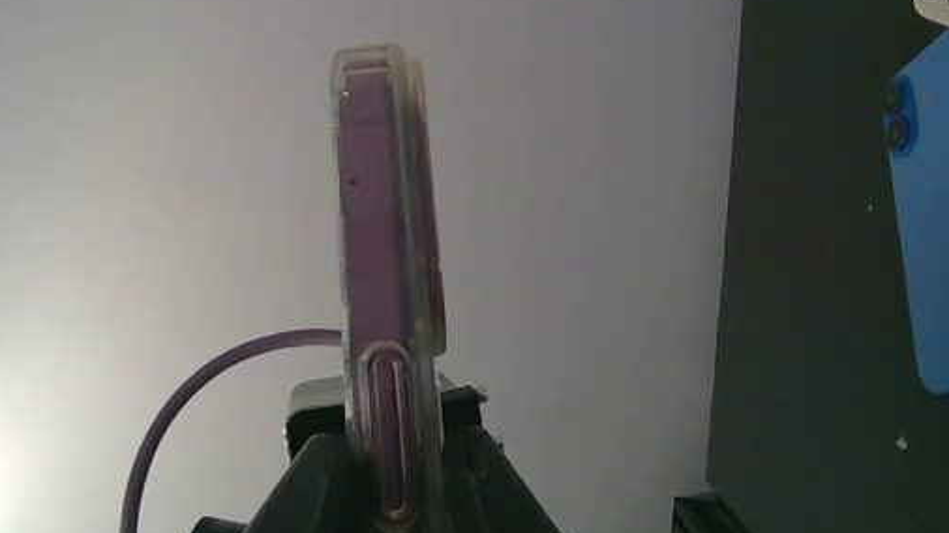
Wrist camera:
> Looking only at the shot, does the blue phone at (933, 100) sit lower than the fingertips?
no
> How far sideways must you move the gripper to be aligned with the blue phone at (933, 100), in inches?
right: 9.0
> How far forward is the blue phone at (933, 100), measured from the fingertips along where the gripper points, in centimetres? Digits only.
23.0
